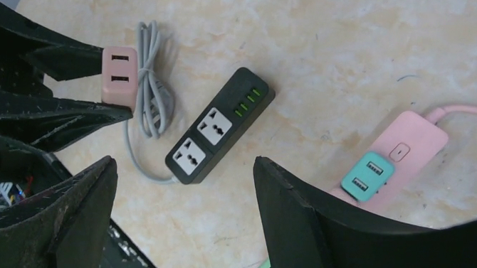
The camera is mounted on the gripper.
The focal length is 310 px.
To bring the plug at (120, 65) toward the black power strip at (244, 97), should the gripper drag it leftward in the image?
No.
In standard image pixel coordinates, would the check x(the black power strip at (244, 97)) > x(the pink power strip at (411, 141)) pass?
No.
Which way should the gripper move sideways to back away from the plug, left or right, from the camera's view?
Right.
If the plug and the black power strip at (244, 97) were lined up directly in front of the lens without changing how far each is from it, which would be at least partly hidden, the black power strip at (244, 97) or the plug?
The black power strip.
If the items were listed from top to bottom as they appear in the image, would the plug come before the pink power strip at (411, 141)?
Yes.
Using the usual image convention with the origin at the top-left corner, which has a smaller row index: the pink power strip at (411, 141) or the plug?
The plug.
